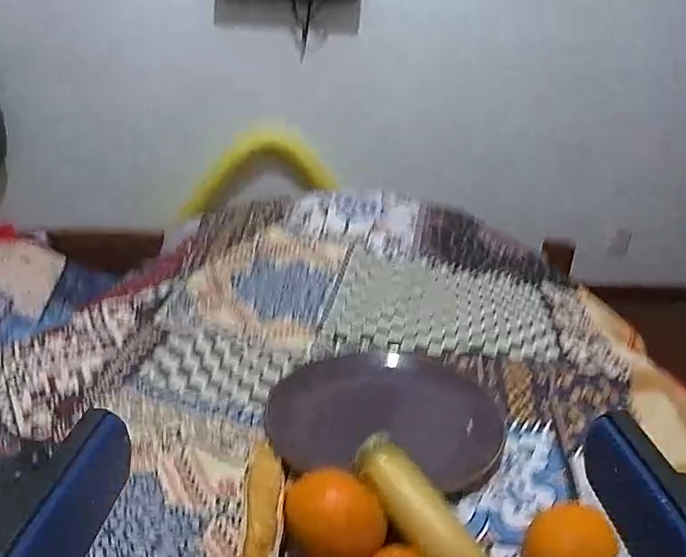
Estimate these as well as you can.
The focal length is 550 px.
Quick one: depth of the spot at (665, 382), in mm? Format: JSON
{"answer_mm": 517}
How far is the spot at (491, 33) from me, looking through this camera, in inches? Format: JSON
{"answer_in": 57.5}
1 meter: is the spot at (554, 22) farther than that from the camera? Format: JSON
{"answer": true}
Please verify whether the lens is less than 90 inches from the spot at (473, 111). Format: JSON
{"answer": true}
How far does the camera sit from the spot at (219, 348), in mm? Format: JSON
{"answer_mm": 521}
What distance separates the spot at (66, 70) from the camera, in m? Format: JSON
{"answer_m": 1.408}
